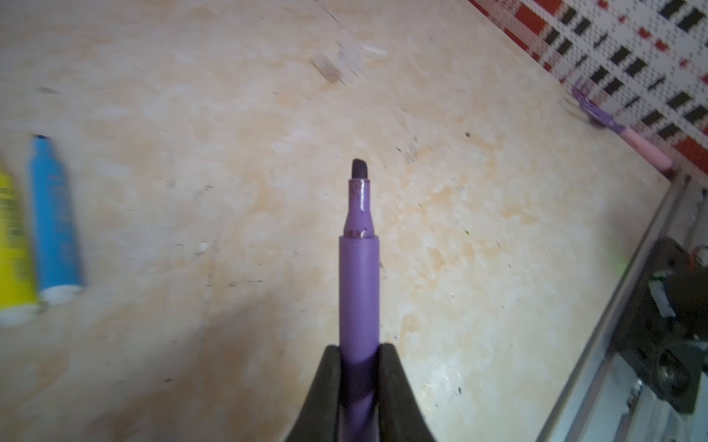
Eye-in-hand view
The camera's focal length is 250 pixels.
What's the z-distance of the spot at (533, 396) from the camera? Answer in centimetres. Depth: 19.4 centimetres.
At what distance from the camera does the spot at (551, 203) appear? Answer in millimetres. That's 301 millimetres.
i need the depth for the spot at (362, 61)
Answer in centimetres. Looks like 33.0 centimetres.
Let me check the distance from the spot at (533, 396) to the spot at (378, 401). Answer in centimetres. It's about 20.1 centimetres.
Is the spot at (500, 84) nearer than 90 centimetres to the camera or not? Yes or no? Yes.
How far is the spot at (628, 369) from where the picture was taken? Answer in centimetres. Close to 22.3 centimetres.
